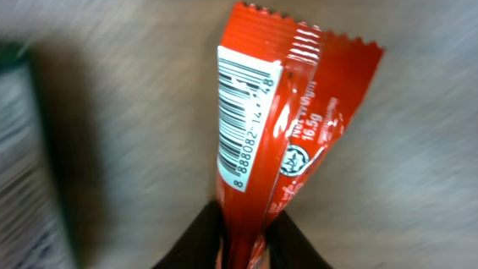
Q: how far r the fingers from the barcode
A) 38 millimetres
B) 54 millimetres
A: B) 54 millimetres
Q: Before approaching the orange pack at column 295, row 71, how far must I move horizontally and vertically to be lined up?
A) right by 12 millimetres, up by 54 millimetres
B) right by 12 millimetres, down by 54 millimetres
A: A) right by 12 millimetres, up by 54 millimetres
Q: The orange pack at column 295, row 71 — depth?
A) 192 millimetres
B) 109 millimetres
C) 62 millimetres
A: C) 62 millimetres
